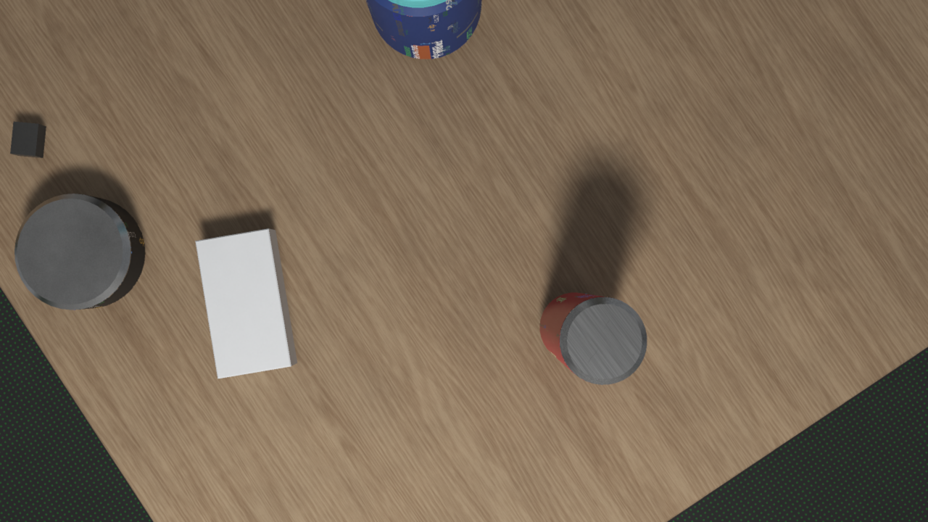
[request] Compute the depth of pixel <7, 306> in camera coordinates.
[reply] About 56.5 inches.
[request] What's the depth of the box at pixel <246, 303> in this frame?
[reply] I'd estimate 23.0 inches.
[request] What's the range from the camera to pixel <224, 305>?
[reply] Estimated at 23.0 inches.
